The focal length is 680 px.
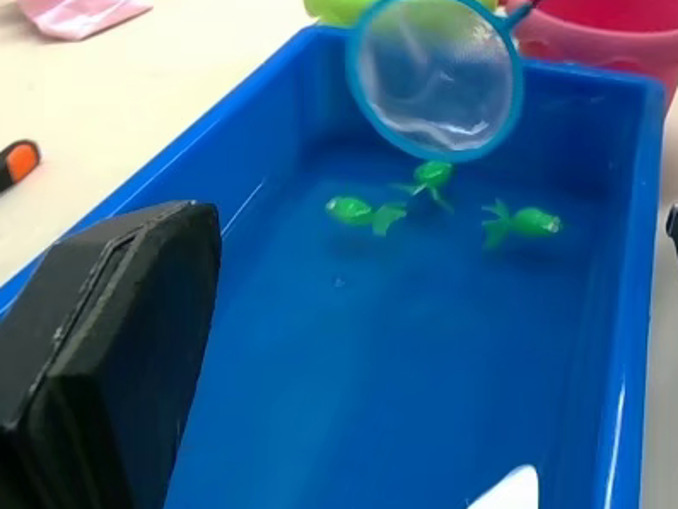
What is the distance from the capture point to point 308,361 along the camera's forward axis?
0.271 metres

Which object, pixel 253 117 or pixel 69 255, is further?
pixel 253 117

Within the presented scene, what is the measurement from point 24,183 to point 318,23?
0.193 m

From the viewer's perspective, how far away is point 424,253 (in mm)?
312

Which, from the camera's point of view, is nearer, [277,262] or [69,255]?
[69,255]

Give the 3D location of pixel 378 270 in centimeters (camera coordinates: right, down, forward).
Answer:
(1.8, 0.7, 30.7)

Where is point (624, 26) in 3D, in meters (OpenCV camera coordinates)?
(0.167, -0.134, 0.381)

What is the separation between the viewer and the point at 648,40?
0.304 metres

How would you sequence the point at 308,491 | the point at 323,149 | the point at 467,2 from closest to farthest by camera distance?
the point at 308,491 < the point at 467,2 < the point at 323,149

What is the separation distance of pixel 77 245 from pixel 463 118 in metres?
0.253

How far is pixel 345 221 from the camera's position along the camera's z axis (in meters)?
0.332

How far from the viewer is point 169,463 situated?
78 mm

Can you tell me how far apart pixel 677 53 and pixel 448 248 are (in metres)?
0.146

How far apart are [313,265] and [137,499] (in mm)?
244

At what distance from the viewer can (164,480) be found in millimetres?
77

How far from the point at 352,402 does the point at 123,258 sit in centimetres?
19.2

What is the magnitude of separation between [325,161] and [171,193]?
0.392ft

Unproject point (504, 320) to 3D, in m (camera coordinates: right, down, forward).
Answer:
(0.070, 0.028, 0.281)

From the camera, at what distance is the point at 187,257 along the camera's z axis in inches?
3.29

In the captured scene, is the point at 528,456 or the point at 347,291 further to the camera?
the point at 347,291

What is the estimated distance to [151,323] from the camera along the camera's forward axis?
0.071 meters

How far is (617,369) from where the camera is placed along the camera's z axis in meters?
0.184

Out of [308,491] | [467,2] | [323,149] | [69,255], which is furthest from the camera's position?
[323,149]
